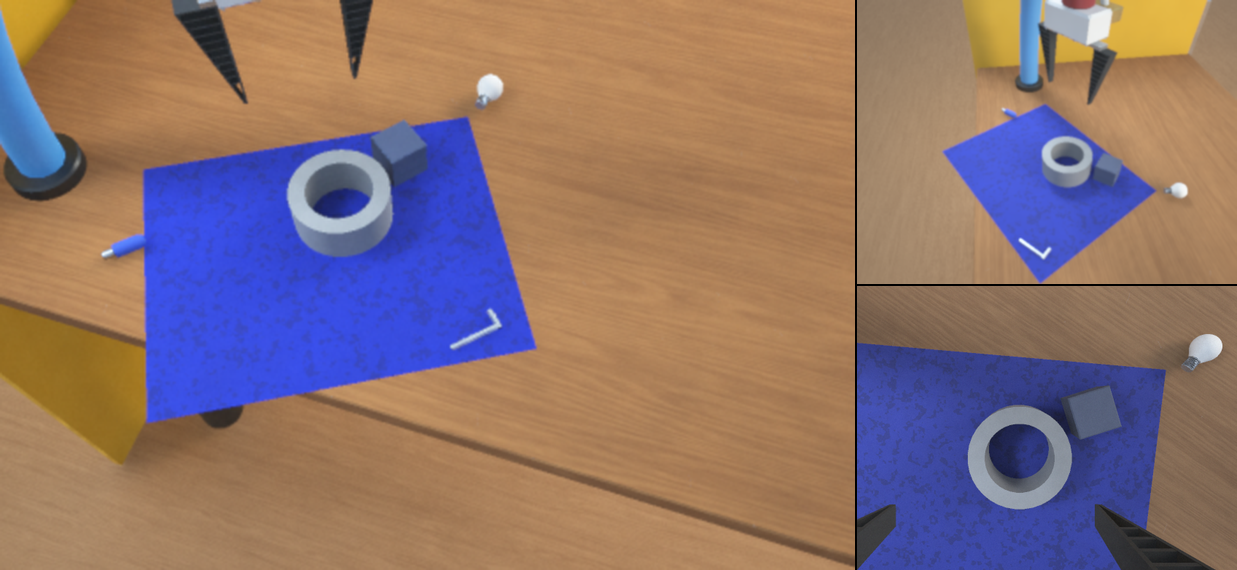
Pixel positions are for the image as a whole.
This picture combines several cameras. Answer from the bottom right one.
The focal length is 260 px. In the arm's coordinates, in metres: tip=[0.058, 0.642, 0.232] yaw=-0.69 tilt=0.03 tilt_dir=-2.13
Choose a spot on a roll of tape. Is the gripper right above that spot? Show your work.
Roll of tape: pixel (1030, 485)
Spot straight below the gripper: (1005, 441)
Offset right in the image ≈ 0.028 m
Offset up in the image ≈ -0.045 m
Image right, in the arm's axes = (cos(yaw), sin(yaw)) = (cos(-0.69), sin(-0.69)) = (0.771, -0.637)
Image up, in the arm's axes = (-sin(yaw), cos(yaw)) = (0.637, 0.771)
Move = offset right × image right + offset up × image up = 0.028 × (0.771, -0.637) + (-0.045) × (0.637, 0.771) = (-0.007, -0.053) m
Goal = tip + move = (0.058, 0.642) + (-0.007, -0.053) = (0.051, 0.589) m
Length of the move = √((-0.007)² + (-0.053)²) = 0.053 m
Lined up (within 0.02 m)? 0.053 ≥ 0.02, so no
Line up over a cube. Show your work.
Cube: pixel (1091, 412)
Spot straight below the gripper: (1005, 441)
Offset right in the image ≈ 0.093 m
Offset up in the image ≈ 0.040 m
Image right, in the arm's axes = (cos(yaw), sin(yaw)) = (cos(-0.69), sin(-0.69)) = (0.771, -0.637)
Image up, in the arm's axes = (-sin(yaw), cos(yaw)) = (0.637, 0.771)
Move = offset right × image right + offset up × image up = 0.093 × (0.771, -0.637) + 0.040 × (0.637, 0.771) = (0.097, -0.028) m
Goal = tip + move = (0.058, 0.642) + (0.097, -0.028) = (0.155, 0.614) m
Length of the move = √(0.097² + (-0.028)²) = 0.101 m
Lined up before the move (within 0.02 m)? 0.101 ≥ 0.02, so no
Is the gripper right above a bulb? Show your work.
Bulb: pixel (1202, 350)
Spot straight below the gripper: (1005, 441)
Offset right in the image ≈ 0.223 m
Offset up in the image ≈ 0.108 m
Image right, in the arm's axes = (cos(yaw), sin(yaw)) = (cos(-0.69), sin(-0.69)) = (0.771, -0.637)
Image up, in the arm's axes = (-sin(yaw), cos(yaw)) = (0.637, 0.771)
Move = offset right × image right + offset up × image up = 0.223 × (0.771, -0.637) + 0.108 × (0.637, 0.771) = (0.241, -0.059) m
Goal = tip + move = (0.058, 0.642) + (0.241, -0.059) = (0.299, 0.583) m
Length of the move = √(0.241² + (-0.059)²) = 0.248 m
Lined up (within 0.02 m)? 0.248 ≥ 0.02, so no
